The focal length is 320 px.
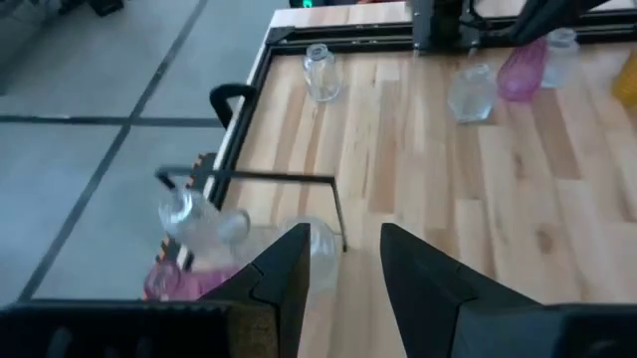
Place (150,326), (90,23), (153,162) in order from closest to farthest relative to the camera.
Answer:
(150,326)
(153,162)
(90,23)

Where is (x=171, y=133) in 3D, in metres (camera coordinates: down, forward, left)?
(-0.287, 1.910, 0.883)

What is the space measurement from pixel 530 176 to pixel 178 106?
203.5cm

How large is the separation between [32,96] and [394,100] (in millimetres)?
2901

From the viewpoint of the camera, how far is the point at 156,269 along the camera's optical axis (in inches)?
12.34

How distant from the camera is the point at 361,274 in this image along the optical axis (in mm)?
437

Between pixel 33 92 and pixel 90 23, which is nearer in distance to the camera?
pixel 33 92

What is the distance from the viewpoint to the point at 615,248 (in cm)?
40.4

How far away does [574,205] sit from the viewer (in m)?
0.440

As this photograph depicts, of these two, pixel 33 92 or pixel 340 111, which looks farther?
pixel 33 92

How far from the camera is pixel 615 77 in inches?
21.54

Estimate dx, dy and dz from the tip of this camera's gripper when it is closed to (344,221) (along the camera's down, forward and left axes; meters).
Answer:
(0.040, 0.374, -0.027)

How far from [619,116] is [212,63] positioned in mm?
2251

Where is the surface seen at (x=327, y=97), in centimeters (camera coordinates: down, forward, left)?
(-16.2, 62.2, -1.5)

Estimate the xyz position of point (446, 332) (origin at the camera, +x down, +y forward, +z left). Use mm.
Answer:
(30, 65, -25)

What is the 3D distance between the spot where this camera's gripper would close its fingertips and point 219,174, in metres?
0.256

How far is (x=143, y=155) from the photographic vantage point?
6.057 ft

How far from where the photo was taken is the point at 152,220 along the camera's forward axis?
62.60 inches

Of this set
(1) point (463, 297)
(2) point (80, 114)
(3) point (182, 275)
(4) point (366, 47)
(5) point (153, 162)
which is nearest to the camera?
(1) point (463, 297)

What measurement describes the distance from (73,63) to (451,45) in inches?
117.88

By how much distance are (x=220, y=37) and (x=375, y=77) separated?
2.150 m

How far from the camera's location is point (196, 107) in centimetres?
200.8

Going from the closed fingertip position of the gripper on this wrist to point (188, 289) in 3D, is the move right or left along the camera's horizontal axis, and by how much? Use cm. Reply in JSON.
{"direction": "left", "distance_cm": 13.7}

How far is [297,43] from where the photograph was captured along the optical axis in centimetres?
71.5

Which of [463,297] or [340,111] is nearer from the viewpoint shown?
[463,297]

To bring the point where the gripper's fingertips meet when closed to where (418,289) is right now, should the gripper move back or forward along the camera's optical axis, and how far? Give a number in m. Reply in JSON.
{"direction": "back", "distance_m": 0.034}

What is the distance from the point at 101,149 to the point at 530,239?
7.287 feet
